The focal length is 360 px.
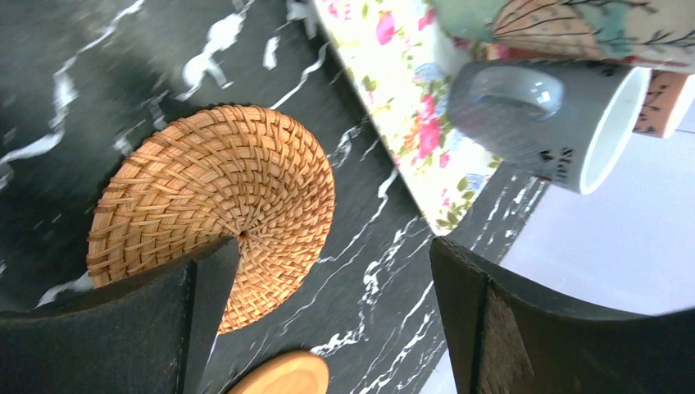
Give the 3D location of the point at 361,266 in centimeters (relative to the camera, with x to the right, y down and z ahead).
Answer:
(0.9, 4.3, 23.5)

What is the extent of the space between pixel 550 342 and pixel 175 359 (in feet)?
0.310

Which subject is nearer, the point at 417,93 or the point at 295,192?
the point at 295,192

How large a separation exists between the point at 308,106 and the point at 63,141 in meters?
0.090

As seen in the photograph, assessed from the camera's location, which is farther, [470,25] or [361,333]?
[361,333]

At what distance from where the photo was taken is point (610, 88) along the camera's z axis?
6.14 inches

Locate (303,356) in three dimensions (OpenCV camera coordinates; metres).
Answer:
(-0.027, 0.096, 0.217)

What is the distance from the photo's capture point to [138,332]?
8.2 centimetres

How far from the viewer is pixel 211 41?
0.397 ft

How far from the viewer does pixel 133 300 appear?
0.080 m

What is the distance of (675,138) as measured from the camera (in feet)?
1.536

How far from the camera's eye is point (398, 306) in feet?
0.968

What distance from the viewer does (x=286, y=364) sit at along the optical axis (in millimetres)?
207

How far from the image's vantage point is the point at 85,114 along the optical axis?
105 millimetres

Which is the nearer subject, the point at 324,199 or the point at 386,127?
the point at 324,199

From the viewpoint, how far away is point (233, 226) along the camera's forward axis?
0.145m

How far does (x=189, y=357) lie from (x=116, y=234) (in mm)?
47

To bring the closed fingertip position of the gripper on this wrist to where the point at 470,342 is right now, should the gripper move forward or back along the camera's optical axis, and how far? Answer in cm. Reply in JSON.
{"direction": "back", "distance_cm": 4.6}

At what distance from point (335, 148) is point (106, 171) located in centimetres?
9.8

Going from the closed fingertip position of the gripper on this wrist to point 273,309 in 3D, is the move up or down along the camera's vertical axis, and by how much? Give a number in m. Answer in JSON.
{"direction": "down", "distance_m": 0.042}

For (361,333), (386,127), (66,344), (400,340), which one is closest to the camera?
(66,344)

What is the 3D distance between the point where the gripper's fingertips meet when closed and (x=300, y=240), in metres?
0.026

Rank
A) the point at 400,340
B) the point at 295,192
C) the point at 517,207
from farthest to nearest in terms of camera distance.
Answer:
1. the point at 517,207
2. the point at 400,340
3. the point at 295,192

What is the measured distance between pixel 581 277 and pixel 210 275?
0.470 metres

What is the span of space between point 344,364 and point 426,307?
10.4 centimetres

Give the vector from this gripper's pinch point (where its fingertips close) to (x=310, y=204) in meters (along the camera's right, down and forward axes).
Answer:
(-0.010, -0.016, 0.016)

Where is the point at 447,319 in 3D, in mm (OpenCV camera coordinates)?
(35, 42, 125)
